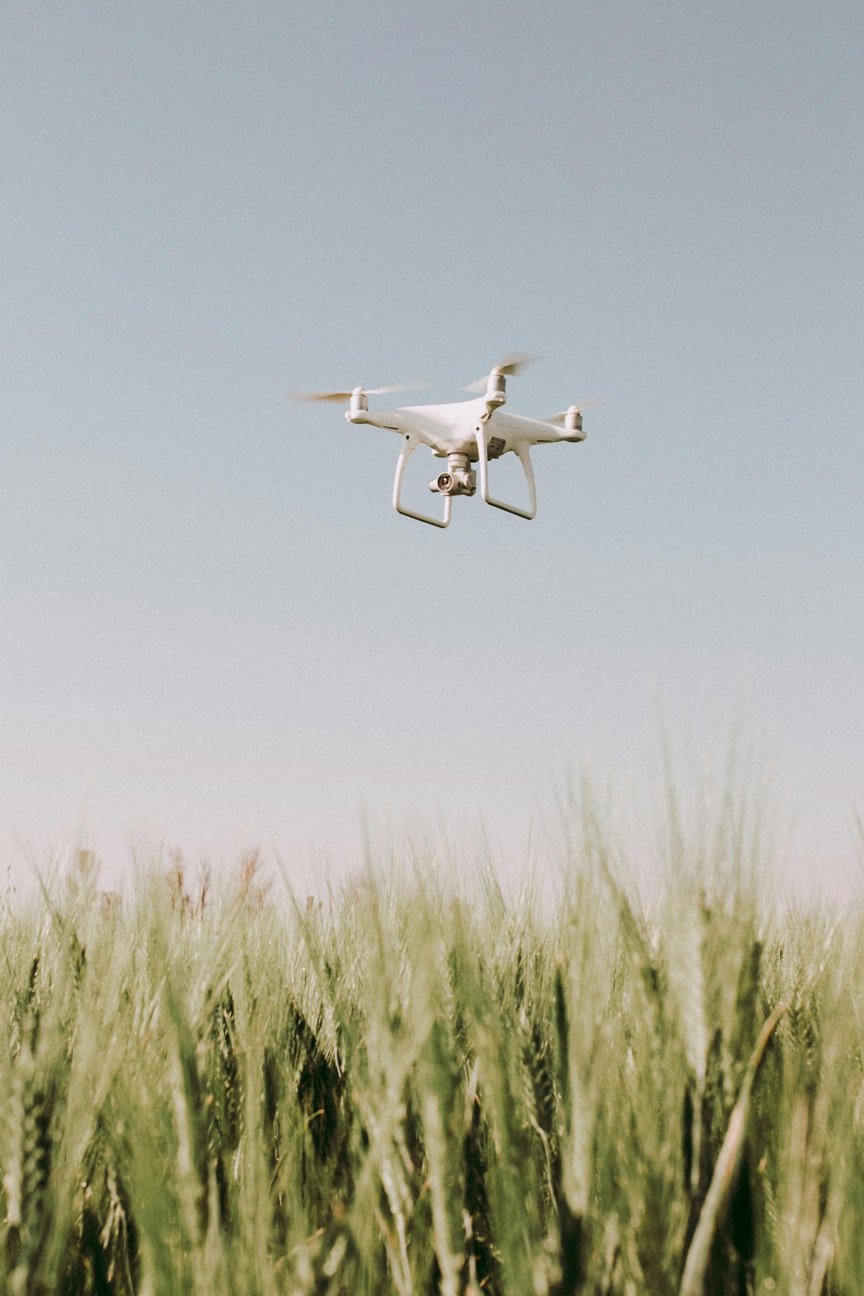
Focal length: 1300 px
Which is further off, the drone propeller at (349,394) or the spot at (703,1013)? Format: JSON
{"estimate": "drone propeller at (349,394)"}
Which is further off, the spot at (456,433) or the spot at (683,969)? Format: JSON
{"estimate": "spot at (456,433)"}
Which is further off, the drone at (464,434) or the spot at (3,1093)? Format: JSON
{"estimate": "drone at (464,434)"}
